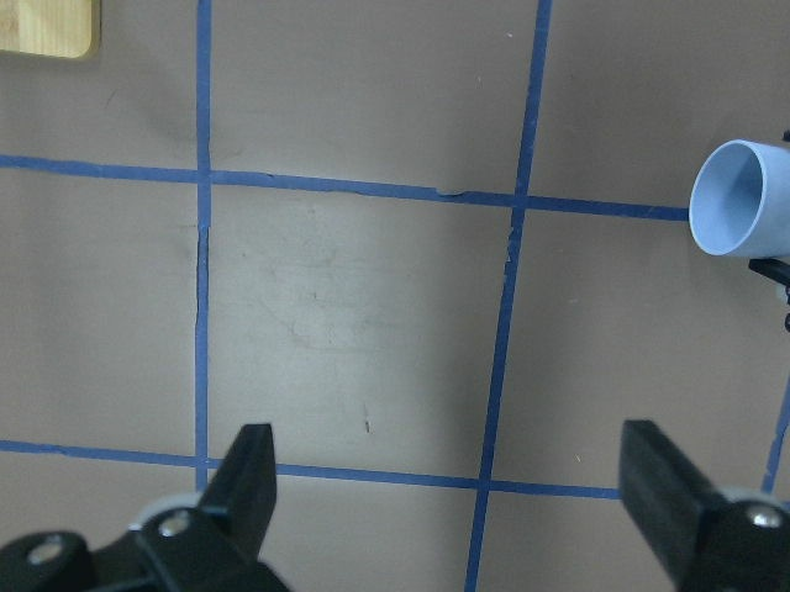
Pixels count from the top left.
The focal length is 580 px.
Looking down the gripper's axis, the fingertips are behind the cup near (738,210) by 28.3 cm.
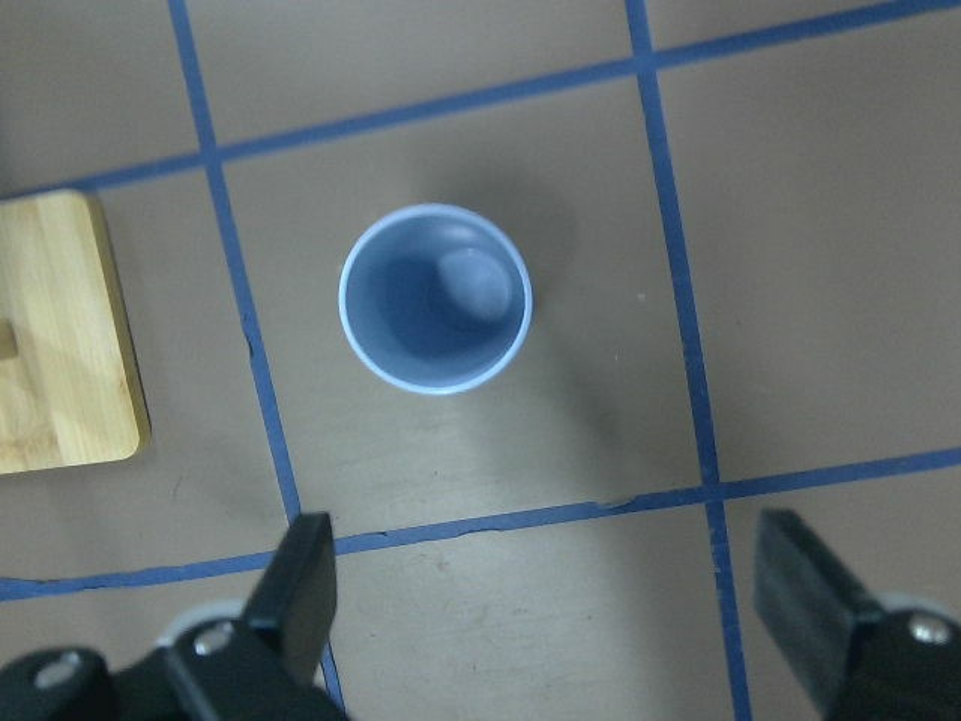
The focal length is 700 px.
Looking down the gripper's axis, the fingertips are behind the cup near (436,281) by 23.7 cm.
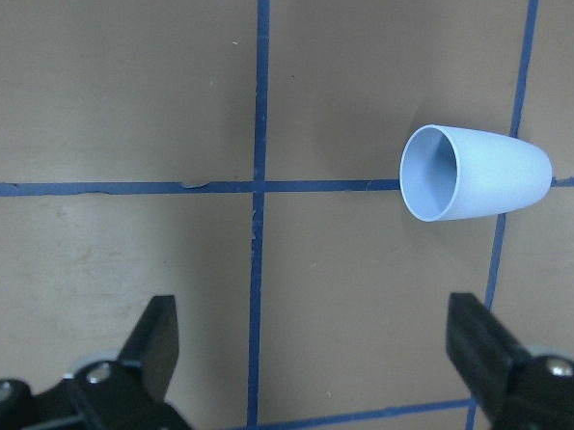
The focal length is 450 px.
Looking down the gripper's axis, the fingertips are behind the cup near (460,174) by 18.6 cm.
